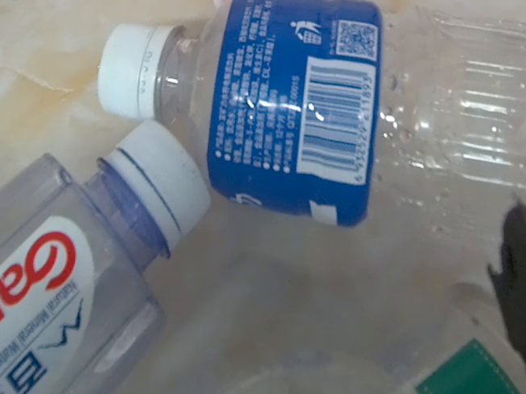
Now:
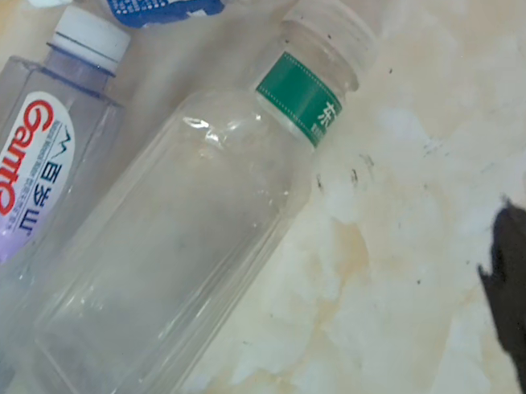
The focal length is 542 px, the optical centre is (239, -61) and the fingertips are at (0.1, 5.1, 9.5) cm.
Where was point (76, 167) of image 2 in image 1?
[64, 389]
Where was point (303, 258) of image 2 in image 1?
out of view
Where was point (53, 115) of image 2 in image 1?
[72, 269]
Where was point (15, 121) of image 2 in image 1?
[13, 253]
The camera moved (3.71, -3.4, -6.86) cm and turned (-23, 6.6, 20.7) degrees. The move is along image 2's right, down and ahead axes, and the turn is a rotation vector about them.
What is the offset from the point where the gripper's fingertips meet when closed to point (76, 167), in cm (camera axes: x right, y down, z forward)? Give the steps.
Same point in image 1: (64, 389)
Lens distortion: small, but non-square pixels can throw off triangulation
Depth ≈ 22.3 cm
Right of the camera ≈ -6.7 cm
Down from the camera ≈ 8.8 cm
From the fingertips = (right, down, depth) − fingertips = (-6.7, 8.8, 22.3) − (0.1, 5.1, 9.5) = (-6.8, 3.7, 12.8) cm
Between the fingers? no
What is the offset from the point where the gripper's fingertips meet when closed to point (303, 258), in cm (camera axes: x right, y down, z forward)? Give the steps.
Same point in image 1: out of view, so can't triangulate
Depth ≈ 22.9 cm
Right of the camera ≈ 2.7 cm
Down from the camera ≈ 12.6 cm
From the fingertips = (right, down, depth) − fingertips = (2.7, 12.6, 22.9) − (0.1, 5.1, 9.5) = (2.6, 7.5, 13.4) cm
Between the fingers? no
